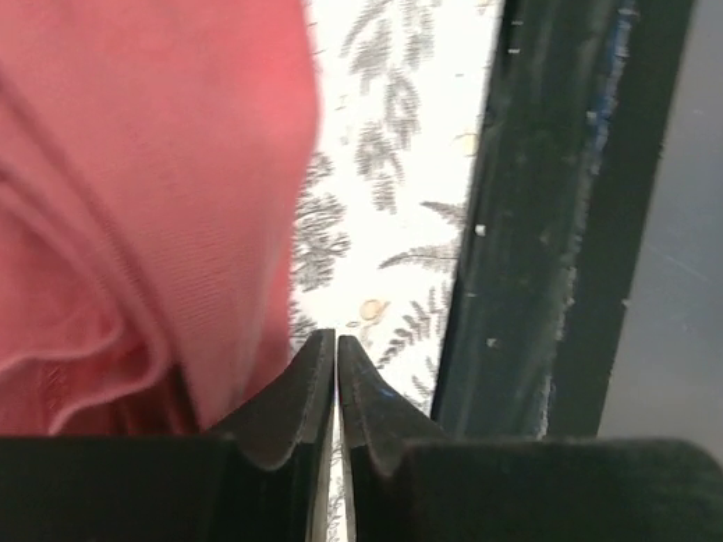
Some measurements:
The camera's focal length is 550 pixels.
Looking through the camera, point x=691, y=489 is about 3 cm away.
Seen from the camera, point x=374, y=36 lies at a depth of 18 cm.
Between point x=382, y=262 and point x=538, y=325, the more distant from the lens is point x=538, y=325.
The camera is separated from point x=9, y=258 by 12 cm.
The direct distance between point x=538, y=325 and point x=374, y=36 works out to 15 cm.
